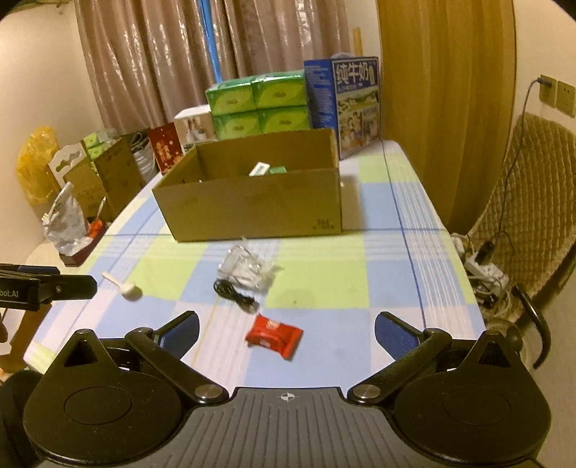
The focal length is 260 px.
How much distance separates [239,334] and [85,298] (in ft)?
0.710

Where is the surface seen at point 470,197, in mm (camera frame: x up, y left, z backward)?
(198, -713, -851)

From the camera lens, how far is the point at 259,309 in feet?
1.222

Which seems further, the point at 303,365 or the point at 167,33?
the point at 167,33

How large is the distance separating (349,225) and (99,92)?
210.2 centimetres

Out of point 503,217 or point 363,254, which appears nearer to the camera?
point 363,254

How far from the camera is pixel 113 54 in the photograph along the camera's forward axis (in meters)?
1.221

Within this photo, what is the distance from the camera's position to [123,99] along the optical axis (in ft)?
4.902

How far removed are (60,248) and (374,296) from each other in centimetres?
137.1

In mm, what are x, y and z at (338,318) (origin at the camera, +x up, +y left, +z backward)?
(-93, -68, -343)

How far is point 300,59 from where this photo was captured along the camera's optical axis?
1.261 metres

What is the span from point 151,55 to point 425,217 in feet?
6.024

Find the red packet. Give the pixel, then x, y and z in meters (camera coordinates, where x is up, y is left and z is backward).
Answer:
(274,336), at (-0.105, 0.014, -0.311)

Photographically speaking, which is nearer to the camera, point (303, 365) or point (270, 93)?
point (303, 365)

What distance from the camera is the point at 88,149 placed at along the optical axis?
49.24 inches

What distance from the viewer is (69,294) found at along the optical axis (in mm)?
147

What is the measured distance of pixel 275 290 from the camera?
395 millimetres

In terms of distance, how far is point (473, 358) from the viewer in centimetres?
6.1
